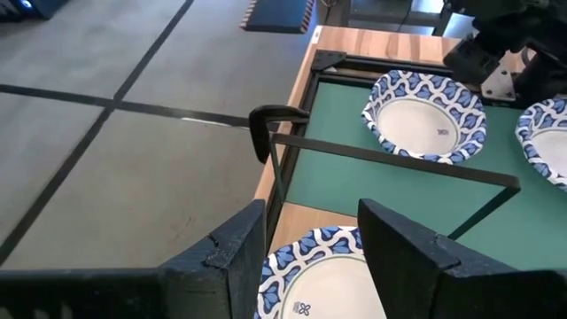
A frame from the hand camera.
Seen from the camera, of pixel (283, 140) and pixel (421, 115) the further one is pixel (421, 115).
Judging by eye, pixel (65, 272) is 1.4 inches from the camera.
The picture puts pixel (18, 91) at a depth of 72.5 inches.
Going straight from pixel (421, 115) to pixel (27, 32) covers 119.4 inches.
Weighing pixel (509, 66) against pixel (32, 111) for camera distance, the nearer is pixel (509, 66).
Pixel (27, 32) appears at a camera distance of 88.5 inches.
